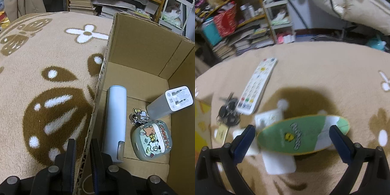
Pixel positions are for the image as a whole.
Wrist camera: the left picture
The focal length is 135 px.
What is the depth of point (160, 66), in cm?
21.0
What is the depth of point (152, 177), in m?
0.067
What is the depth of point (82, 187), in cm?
14.9
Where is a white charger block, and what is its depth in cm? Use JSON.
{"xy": [170, 102], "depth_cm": 14.4}
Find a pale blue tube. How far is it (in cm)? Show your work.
Pixel: (115, 123)
Edge pixels: (104, 123), (125, 125)
Apparent size = √((125 − 104)² + (125 − 123)²) = 21 px
Real size ≈ 2.7 cm
Depth = focal length × real size / apparent size = 135 × 2.7 / 21 = 17.4 cm
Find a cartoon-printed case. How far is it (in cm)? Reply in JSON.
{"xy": [151, 140], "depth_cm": 15.9}
